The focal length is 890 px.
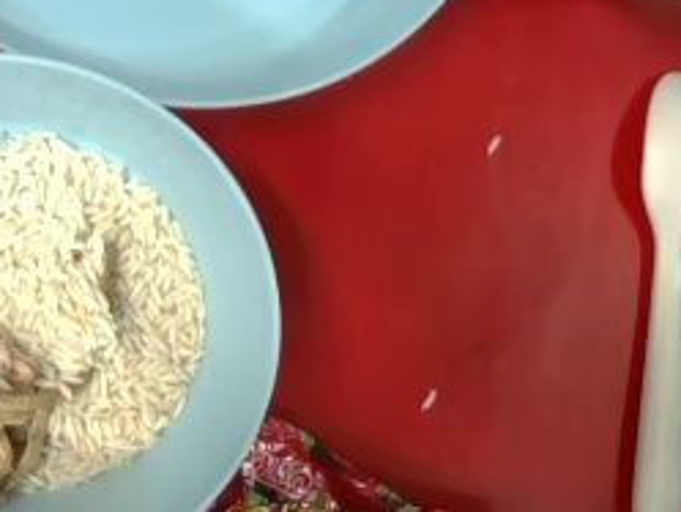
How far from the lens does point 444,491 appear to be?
0.284 meters

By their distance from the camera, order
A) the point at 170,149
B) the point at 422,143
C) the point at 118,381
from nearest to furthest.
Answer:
the point at 170,149 < the point at 118,381 < the point at 422,143

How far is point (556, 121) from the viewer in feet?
0.934

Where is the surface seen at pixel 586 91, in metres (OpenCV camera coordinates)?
(0.079, -0.052, 0.288)

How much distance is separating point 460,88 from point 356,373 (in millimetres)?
92

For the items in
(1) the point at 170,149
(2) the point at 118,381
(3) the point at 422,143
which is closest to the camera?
(1) the point at 170,149

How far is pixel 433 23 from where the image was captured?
0.267 metres

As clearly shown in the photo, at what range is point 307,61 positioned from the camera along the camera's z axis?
241 mm

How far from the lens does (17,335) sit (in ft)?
0.703

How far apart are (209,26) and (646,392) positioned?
0.189 metres

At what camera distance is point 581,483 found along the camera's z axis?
30.2cm

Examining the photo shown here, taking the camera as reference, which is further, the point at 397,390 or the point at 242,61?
the point at 397,390

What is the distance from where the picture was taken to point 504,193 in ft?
0.922

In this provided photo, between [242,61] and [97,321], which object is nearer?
[97,321]

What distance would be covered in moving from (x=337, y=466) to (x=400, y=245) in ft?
0.229

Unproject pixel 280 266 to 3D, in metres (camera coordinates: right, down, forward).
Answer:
(-0.017, 0.003, 0.258)

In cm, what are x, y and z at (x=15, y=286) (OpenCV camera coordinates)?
(-7.9, 0.8, 21.6)

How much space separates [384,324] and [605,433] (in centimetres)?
9.4

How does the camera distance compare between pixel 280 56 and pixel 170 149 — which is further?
pixel 280 56

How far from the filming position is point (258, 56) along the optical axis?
0.243 metres

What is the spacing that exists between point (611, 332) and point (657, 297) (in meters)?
0.020

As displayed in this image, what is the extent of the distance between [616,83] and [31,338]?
0.646ft

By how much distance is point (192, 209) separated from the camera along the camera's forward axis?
225mm
